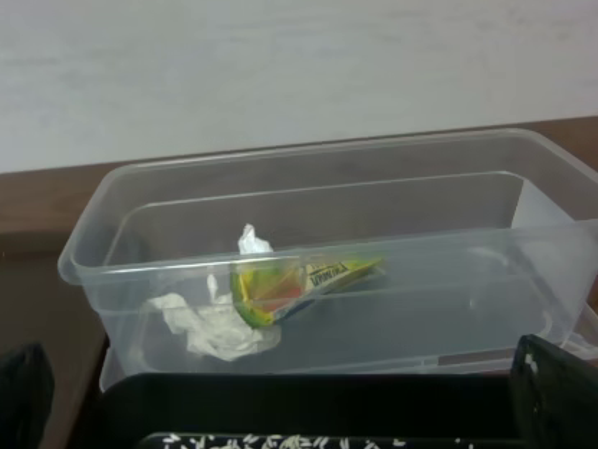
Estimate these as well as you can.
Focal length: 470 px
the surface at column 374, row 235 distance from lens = 40.0 cm
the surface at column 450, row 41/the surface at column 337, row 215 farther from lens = the surface at column 450, row 41
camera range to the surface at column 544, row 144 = 33.8 cm
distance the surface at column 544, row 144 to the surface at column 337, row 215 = 15.8 cm
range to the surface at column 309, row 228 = 38.5 cm
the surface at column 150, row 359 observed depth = 29.3 cm
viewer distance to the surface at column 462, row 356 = 30.7 cm
